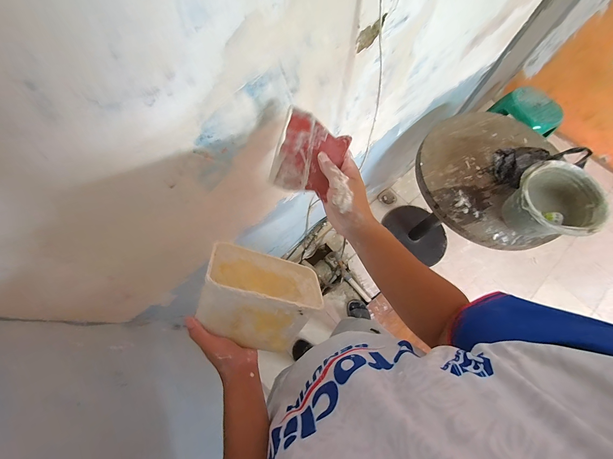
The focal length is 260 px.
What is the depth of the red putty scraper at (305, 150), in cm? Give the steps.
Opposite edges: (311, 113), (283, 189)
Real span ~ 12.6 cm
Span in pixels = sqrt((311 - 283)**2 + (189 - 113)**2) = 81 px
Distance from the camera = focal length * real span / span in pixels = 260 * 12.6 / 81 = 40.4 cm
